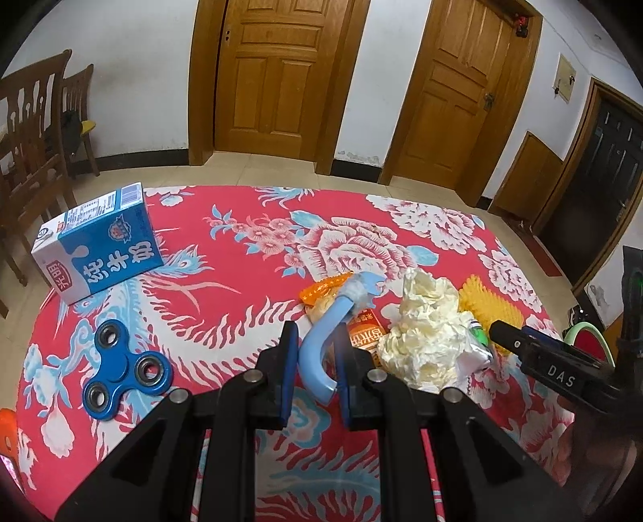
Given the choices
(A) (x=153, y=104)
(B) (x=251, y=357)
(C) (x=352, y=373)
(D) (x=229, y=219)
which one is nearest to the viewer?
(C) (x=352, y=373)

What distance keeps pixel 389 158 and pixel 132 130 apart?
6.110 ft

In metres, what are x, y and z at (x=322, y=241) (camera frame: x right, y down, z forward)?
(0.004, -0.023, 0.235)

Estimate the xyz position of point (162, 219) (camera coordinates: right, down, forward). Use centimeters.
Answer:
(-16.4, -4.9, 22.0)

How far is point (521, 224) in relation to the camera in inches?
72.50

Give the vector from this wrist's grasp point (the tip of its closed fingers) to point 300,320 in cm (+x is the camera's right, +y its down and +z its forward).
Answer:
(-1.3, 0.3, 3.9)

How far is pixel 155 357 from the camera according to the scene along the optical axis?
0.120 m

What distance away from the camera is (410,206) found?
0.321m

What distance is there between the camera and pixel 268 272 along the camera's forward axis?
0.195 meters

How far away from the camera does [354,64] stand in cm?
106.7

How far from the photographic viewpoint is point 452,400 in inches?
2.37

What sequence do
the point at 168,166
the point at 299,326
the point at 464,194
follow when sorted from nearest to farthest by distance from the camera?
the point at 299,326
the point at 168,166
the point at 464,194

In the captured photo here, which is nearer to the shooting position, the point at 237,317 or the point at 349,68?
the point at 237,317

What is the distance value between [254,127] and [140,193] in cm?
173.2

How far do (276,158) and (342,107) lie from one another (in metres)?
0.639

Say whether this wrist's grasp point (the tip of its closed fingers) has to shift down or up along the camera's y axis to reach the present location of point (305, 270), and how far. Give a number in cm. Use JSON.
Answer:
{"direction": "up", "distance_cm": 3.0}

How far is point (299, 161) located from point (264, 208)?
63.38 inches

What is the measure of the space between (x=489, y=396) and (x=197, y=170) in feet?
5.728

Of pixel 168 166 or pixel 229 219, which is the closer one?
pixel 229 219

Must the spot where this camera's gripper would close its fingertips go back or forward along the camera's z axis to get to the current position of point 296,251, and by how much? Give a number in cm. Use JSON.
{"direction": "forward", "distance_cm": 8.6}

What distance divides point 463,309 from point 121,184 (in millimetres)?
1896

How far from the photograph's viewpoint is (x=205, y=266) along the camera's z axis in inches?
7.40

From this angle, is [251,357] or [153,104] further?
[153,104]

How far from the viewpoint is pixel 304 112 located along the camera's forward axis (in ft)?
4.819

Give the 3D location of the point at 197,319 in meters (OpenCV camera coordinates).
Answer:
(-0.084, 0.037, 0.153)

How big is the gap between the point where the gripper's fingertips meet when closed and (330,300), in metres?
0.034

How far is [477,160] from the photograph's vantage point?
1.658 meters
